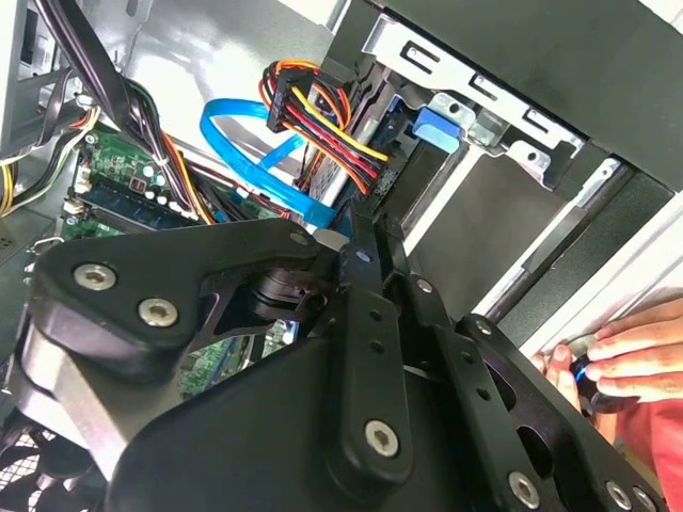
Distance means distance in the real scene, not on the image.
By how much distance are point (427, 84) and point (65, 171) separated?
11.58 inches

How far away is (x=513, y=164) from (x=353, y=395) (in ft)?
0.665

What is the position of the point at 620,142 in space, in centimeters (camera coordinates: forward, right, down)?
(13.9, 9.3, -3.7)

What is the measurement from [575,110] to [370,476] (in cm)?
12.8

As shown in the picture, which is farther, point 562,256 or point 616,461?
point 562,256

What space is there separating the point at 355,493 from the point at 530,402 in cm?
6.3

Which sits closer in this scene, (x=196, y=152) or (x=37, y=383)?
(x=37, y=383)

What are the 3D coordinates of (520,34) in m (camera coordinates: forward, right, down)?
(0.123, 0.053, -0.064)

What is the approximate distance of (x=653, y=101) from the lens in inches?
5.23

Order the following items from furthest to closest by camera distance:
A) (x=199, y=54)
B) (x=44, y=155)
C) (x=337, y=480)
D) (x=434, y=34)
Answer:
1. (x=44, y=155)
2. (x=199, y=54)
3. (x=434, y=34)
4. (x=337, y=480)

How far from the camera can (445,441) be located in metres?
0.081

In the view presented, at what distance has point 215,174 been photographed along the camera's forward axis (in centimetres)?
31.5

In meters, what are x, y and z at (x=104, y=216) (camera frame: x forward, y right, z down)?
(0.314, -0.176, -0.028)

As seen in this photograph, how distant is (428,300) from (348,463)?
6.9 cm

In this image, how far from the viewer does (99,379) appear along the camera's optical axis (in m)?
0.068

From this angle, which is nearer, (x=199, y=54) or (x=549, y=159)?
(x=549, y=159)

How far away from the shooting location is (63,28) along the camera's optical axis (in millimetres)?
159

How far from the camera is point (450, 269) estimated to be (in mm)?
257

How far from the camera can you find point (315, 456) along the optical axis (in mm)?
66

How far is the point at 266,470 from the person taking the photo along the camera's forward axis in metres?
0.060

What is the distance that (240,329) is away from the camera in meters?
0.115

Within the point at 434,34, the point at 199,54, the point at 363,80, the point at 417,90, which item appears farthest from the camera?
the point at 199,54

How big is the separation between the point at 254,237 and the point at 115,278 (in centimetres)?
3.7
